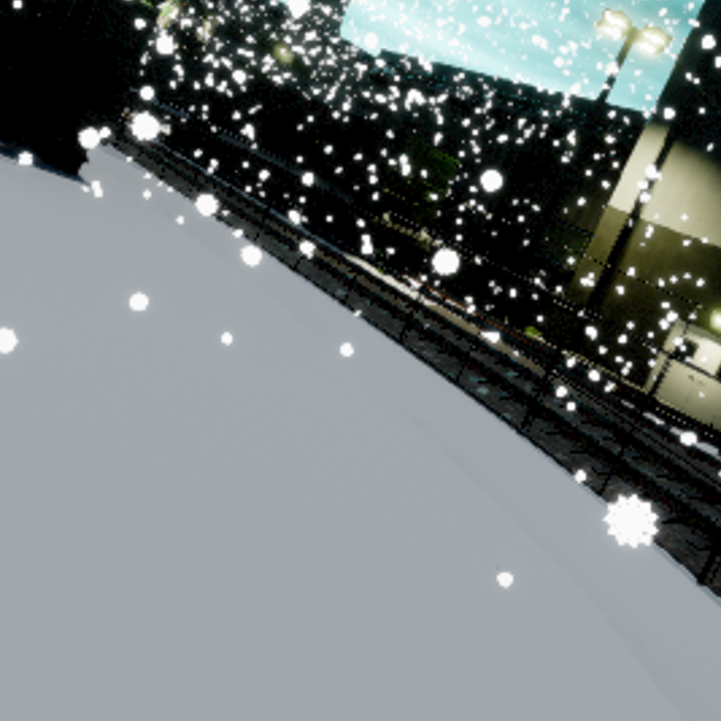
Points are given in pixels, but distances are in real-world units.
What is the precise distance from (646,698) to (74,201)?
12258 mm

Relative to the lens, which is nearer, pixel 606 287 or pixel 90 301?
pixel 90 301

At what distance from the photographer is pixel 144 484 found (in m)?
5.72

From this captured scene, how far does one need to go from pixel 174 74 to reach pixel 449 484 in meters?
35.2

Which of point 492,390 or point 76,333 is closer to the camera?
point 76,333

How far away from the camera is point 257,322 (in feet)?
38.7

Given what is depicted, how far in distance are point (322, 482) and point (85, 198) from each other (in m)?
10.4

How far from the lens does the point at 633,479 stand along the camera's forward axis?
1223 centimetres

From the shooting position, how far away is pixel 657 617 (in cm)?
806

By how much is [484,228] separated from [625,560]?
90.6 ft

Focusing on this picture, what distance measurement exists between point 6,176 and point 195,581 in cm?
1141

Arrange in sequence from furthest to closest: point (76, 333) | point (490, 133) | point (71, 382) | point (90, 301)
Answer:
1. point (490, 133)
2. point (90, 301)
3. point (76, 333)
4. point (71, 382)

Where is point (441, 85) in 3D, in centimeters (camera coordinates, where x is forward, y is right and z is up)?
(5049, 495, 1665)

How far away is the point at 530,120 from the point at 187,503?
42.0 meters

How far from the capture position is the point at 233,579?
5.04 meters

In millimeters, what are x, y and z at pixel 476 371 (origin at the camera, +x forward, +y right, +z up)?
(15526, 2123, -145)

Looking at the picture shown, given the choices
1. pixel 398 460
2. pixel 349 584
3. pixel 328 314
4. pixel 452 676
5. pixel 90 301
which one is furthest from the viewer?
pixel 328 314

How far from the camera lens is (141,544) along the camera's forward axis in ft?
16.3

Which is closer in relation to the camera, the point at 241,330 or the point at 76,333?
the point at 76,333

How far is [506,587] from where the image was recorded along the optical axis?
20.9ft

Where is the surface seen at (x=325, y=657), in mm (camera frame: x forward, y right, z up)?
(4674, -169, -1529)

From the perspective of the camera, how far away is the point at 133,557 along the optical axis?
4.81m

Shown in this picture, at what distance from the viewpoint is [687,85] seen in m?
27.1
